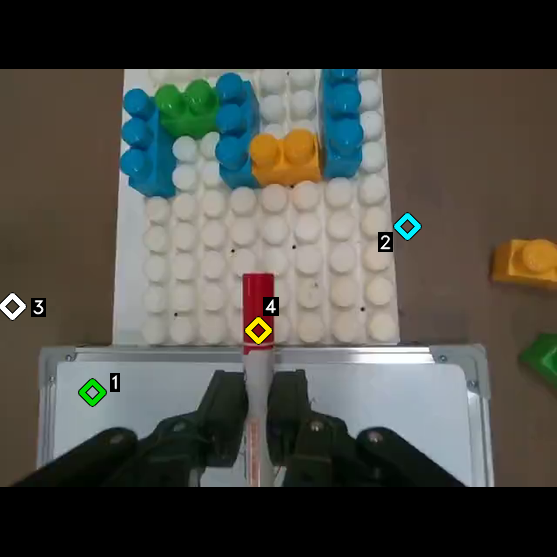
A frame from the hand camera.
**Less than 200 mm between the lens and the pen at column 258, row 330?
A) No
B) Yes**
B

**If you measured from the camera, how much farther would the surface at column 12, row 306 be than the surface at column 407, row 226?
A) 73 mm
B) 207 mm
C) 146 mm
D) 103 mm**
A

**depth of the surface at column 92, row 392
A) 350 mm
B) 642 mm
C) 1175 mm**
A

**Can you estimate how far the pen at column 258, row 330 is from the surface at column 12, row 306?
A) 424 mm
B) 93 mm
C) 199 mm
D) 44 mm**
A

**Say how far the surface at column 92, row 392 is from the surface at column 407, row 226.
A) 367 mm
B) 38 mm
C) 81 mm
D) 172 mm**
A

